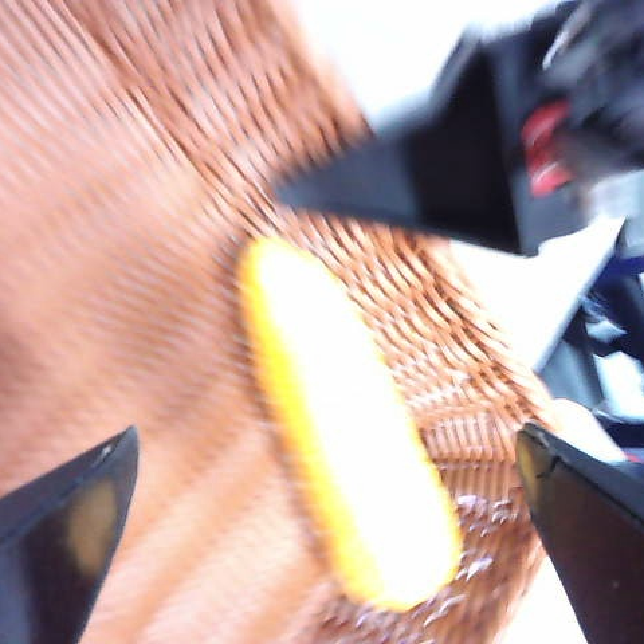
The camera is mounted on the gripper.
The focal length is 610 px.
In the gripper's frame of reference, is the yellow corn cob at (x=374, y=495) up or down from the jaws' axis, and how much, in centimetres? 8.1 down
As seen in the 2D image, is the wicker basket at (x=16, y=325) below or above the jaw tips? Above
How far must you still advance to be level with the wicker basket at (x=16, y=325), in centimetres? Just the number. 8.5
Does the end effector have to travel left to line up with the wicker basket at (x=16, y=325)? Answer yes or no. Yes
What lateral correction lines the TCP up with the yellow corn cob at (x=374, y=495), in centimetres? 1.9 right
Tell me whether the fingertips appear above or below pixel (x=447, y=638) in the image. Above
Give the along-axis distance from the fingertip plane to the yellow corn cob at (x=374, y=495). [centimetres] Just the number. 9.3
